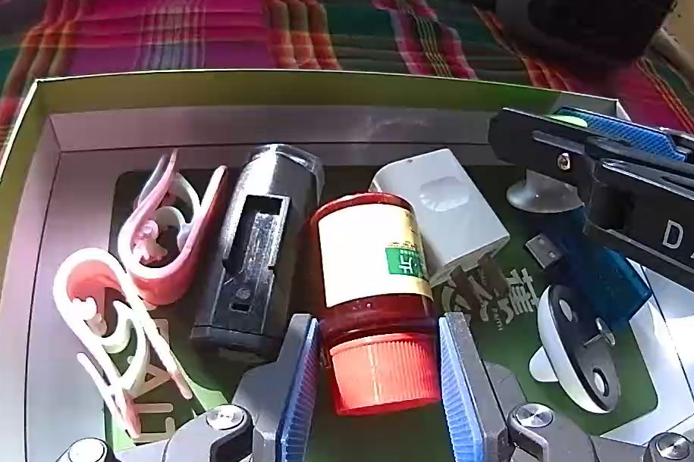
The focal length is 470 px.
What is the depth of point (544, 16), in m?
0.252
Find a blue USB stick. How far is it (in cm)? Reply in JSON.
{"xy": [597, 268], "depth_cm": 15.9}
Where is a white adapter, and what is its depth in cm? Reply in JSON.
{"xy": [445, 207], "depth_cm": 14.7}
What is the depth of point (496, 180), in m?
0.189
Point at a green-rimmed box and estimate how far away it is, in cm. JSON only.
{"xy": [20, 177], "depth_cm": 11.0}
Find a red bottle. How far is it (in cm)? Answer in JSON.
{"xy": [369, 268], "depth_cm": 11.3}
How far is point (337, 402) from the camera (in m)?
0.103
